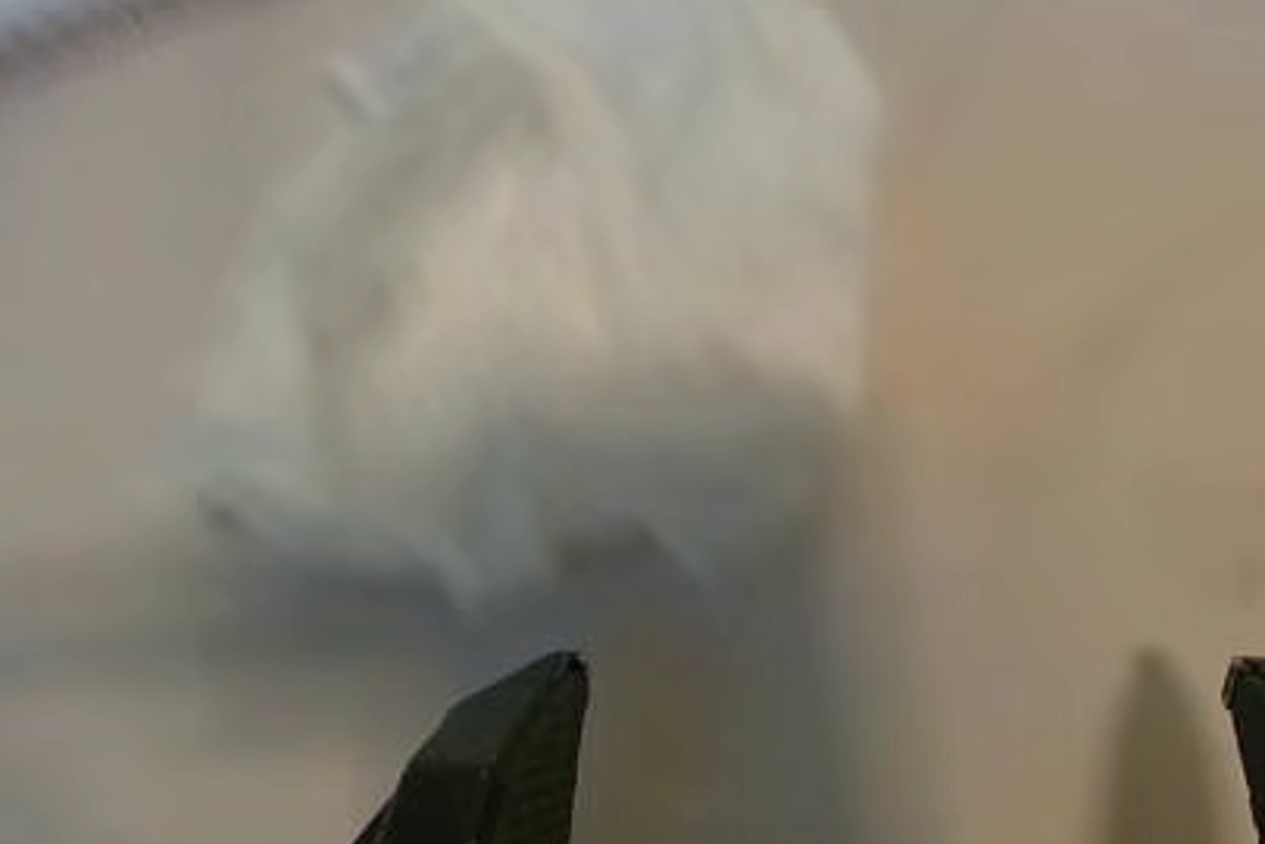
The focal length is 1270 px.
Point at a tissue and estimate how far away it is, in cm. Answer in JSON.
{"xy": [551, 279], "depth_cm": 12.5}
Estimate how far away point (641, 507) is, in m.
0.122
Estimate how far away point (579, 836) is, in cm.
11.6
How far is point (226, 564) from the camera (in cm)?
11.9
